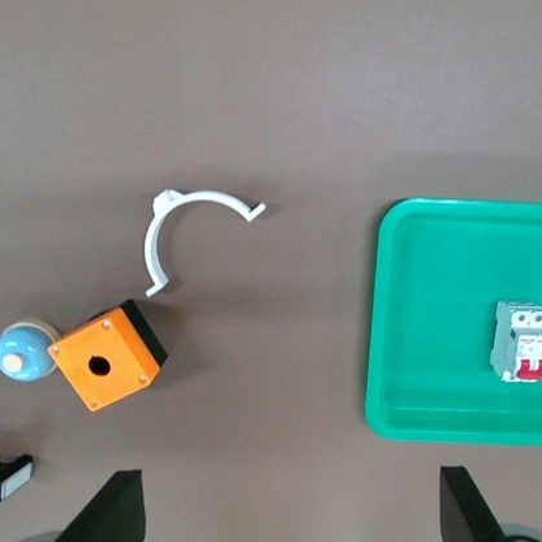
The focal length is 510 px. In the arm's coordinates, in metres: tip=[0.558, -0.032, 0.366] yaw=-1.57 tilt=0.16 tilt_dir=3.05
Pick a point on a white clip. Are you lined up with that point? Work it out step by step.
White clip: pixel (170, 199)
Going straight down, the gripper lands at: (315, 252)
Gap right in the image ≈ -0.140 m
Gap up in the image ≈ 0.057 m
Image right, in the arm's axes = (cos(yaw), sin(yaw)) = (cos(-1.57), sin(-1.57)) = (0.001, -1.000)
Image up, in the arm's axes = (-sin(yaw), cos(yaw)) = (1.000, 0.001)
Move = gap right * image right + gap up * image up = -0.140 * (0.001, -1.000) + 0.057 * (1.000, 0.001) = (0.057, 0.140) m
Target = tip + move = (0.558, -0.032) + (0.057, 0.140) = (0.615, 0.108) m
Distance to move = sqrt(0.057^2 + 0.140^2) = 0.151 m
Lined up (within 0.02 m)? 0.151 >= 0.02, so no
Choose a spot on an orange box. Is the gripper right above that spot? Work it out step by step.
Orange box: pixel (111, 357)
Going straight down, the gripper lands at: (315, 252)
Gap right in the image ≈ -0.198 m
Gap up in the image ≈ -0.088 m
Image right, in the arm's axes = (cos(yaw), sin(yaw)) = (cos(-1.57), sin(-1.57)) = (0.001, -1.000)
Image up, in the arm's axes = (-sin(yaw), cos(yaw)) = (1.000, 0.001)
Move = gap right * image right + gap up * image up = -0.198 * (0.001, -1.000) + (-0.088) * (1.000, 0.001) = (-0.088, 0.198) m
Target = tip + move = (0.558, -0.032) + (-0.088, 0.198) = (0.470, 0.166) m
Distance to move = sqrt((-0.088)^2 + 0.198^2) = 0.217 m
Lined up (within 0.02 m)? 0.217 >= 0.02, so no
